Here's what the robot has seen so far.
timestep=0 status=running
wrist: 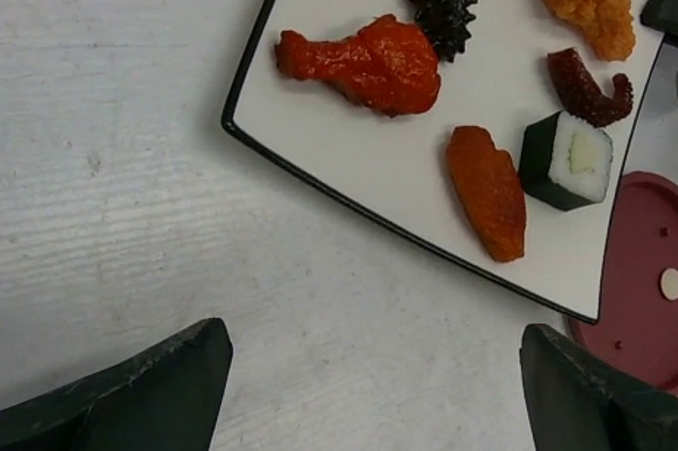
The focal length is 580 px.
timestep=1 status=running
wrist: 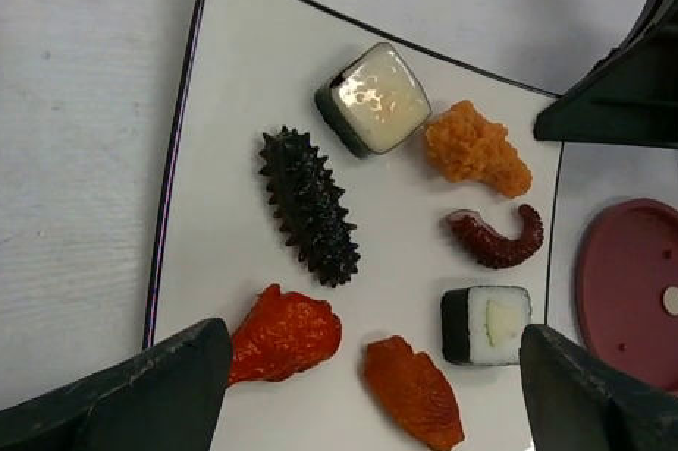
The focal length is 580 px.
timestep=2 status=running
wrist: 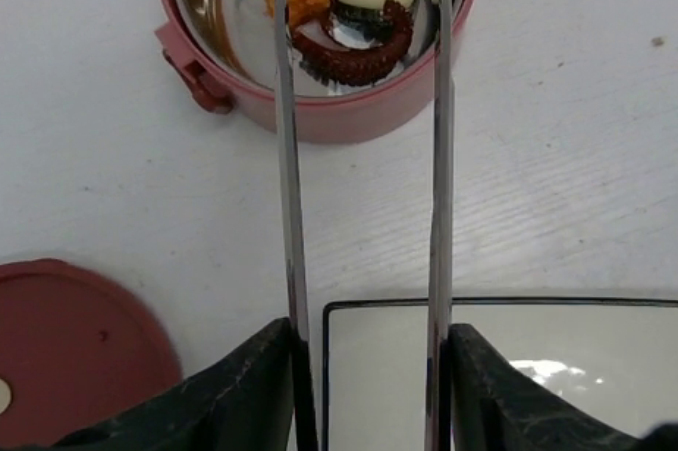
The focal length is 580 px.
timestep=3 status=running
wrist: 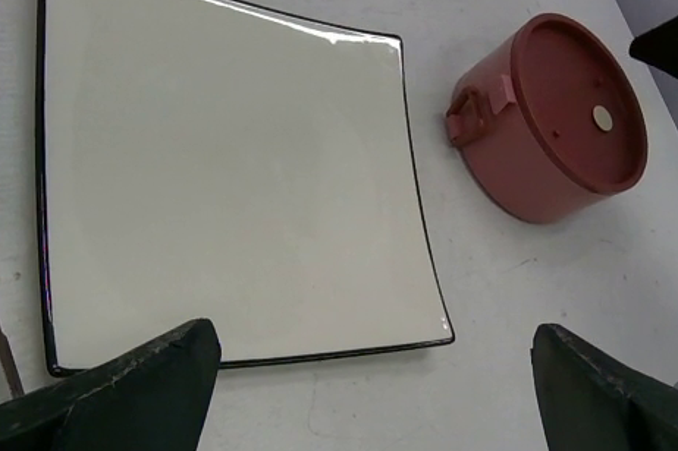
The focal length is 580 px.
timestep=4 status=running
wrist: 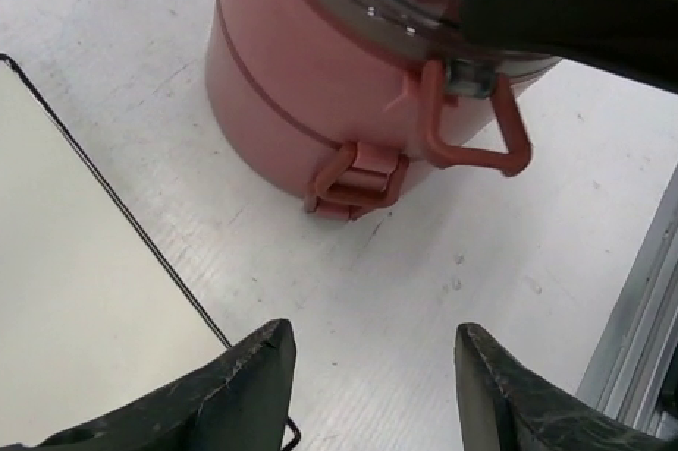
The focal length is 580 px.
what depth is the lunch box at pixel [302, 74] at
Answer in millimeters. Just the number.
212

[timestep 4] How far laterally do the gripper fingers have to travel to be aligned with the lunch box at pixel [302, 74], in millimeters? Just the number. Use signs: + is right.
-29

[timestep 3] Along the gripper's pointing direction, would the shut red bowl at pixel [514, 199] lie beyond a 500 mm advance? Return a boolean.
false

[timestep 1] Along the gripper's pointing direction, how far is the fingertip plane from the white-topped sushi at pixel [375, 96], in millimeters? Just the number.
150

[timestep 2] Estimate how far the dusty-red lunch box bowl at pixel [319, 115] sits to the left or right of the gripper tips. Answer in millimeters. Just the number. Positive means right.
-29

